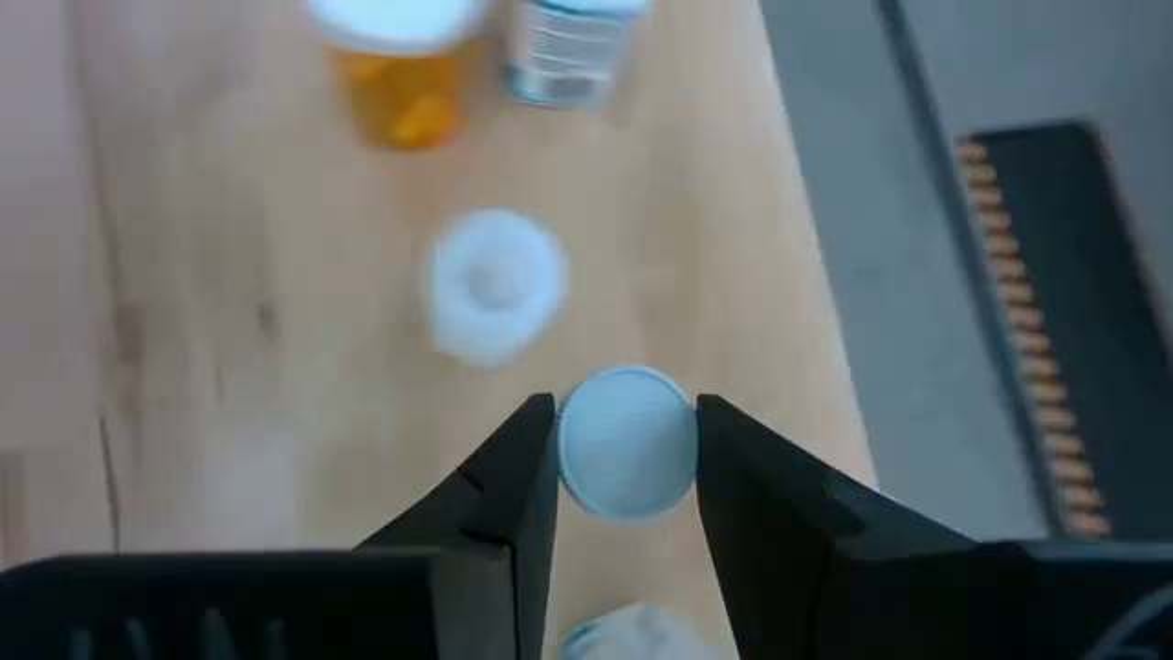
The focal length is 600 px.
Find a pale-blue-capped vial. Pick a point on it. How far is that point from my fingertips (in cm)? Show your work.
Where the fingertips would meet: pixel (640, 432), depth ≈ 10.9 cm
Pale-blue-capped vial: pixel (572, 35), depth ≈ 18.3 cm
Forward = object depth - fingertip depth = 18.3 - 10.9 = 7.4 cm
Right of the fingertips ≈ -1.3 cm
Down from the fingertips ≈ -10.9 cm
Distance = √(forward² + right² + down²) = √(7.4² + (-1.3)² + (-10.9)²) = 13.2 cm
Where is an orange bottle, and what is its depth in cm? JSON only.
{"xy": [393, 37], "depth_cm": 14.1}
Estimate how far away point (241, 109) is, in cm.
33.9
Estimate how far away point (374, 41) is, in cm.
14.1
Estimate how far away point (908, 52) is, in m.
1.492
